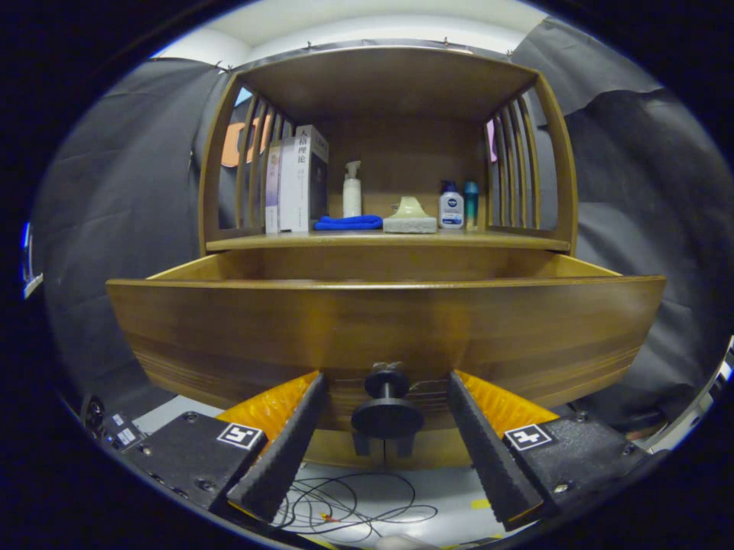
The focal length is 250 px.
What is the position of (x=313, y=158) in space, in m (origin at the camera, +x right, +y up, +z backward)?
(-0.122, 0.286, -0.465)

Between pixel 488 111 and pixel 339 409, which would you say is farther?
pixel 488 111

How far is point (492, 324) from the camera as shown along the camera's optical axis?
13.2 cm

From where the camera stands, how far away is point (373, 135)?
562 millimetres

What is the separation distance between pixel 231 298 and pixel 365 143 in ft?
1.988

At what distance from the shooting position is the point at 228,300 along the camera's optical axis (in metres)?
0.139

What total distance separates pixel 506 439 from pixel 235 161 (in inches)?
50.02

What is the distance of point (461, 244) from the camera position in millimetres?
275

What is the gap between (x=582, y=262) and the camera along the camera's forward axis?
0.682 feet

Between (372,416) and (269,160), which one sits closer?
(372,416)

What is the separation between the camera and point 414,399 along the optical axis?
14.9 cm

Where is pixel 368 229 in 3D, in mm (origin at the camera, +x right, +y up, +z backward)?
(3, 102, -475)

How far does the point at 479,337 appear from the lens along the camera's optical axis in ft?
0.441

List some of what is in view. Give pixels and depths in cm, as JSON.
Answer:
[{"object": "white pump bottle", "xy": [352, 189], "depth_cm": 56.3}, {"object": "dark round knob", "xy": [386, 409], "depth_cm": 10.4}, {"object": "countertop", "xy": [385, 241], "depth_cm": 28.4}, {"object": "cabinet", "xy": [385, 153], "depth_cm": 57.4}, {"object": "folded blue cloth", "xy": [349, 222], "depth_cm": 48.4}, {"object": "drawer", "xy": [385, 336], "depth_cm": 13.8}]

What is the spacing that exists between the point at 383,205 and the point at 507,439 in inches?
24.35

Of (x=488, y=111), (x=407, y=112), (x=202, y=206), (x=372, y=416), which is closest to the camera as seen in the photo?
(x=372, y=416)

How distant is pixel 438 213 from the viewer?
0.603 meters

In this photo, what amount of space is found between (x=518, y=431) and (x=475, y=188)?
2.039ft
